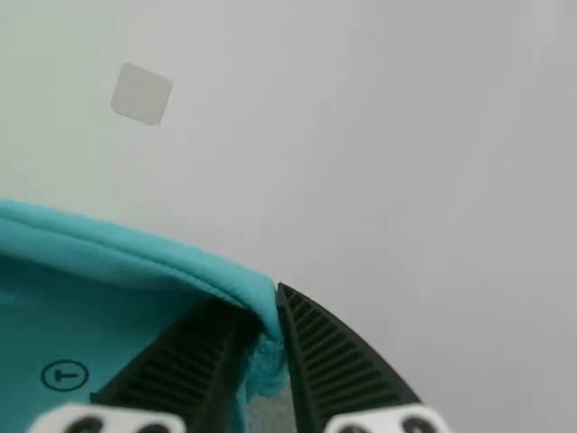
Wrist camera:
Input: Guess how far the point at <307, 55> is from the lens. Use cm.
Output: around 54.5 cm
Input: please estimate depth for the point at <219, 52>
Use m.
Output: around 0.518 m
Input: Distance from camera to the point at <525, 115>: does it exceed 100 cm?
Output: no
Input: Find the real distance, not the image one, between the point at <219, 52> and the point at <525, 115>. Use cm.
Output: around 47.3 cm
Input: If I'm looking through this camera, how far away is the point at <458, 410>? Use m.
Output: around 0.648 m
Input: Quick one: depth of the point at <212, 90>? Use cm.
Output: around 52.6 cm
